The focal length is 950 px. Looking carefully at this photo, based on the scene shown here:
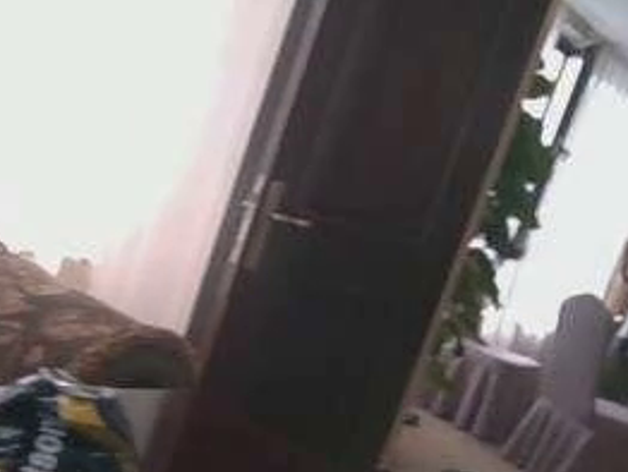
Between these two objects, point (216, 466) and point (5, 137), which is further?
point (5, 137)

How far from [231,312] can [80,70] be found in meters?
1.132

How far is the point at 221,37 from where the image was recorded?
2.498 meters

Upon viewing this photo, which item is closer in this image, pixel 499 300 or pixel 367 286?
pixel 367 286

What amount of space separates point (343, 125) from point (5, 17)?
110.3cm

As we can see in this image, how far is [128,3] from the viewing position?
3105 mm

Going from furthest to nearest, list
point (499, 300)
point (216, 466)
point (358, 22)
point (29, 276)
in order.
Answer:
point (499, 300), point (358, 22), point (29, 276), point (216, 466)

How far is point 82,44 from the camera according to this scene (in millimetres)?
3010

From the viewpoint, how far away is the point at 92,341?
4.600 ft

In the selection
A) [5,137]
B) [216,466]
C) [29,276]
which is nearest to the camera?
[216,466]

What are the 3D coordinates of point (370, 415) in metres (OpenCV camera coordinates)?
(0.161, 0.538, 2.871)

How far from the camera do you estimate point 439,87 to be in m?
2.647

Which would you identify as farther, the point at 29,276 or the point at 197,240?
the point at 197,240

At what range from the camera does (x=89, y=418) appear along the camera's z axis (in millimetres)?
544

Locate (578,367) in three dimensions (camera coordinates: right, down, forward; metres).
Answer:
(0.958, 0.484, 3.618)

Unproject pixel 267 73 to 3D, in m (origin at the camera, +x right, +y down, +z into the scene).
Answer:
(-0.124, -0.413, 2.395)

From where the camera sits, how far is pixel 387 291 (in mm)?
2750

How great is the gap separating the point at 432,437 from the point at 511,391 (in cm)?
37.4

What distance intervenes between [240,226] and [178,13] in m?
0.641

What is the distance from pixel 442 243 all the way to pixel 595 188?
1544 millimetres

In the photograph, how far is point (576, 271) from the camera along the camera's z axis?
4.032 metres

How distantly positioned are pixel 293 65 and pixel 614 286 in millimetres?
2300

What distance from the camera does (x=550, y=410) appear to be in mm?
3707
